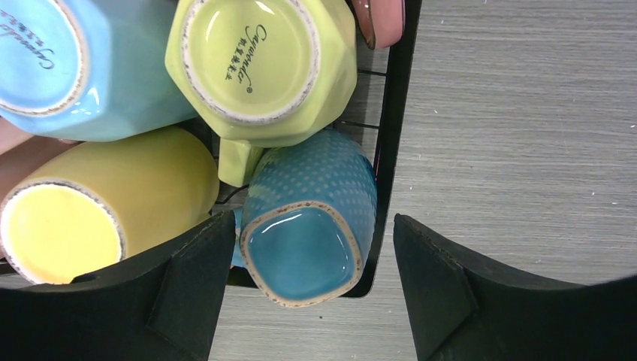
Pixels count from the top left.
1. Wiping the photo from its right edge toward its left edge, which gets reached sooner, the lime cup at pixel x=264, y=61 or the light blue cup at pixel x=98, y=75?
The lime cup
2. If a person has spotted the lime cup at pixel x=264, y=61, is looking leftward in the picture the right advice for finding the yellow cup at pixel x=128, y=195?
Yes
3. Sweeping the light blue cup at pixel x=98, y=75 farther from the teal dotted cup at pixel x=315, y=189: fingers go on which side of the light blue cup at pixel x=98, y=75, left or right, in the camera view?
Right
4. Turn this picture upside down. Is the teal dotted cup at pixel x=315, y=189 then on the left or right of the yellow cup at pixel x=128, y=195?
Left
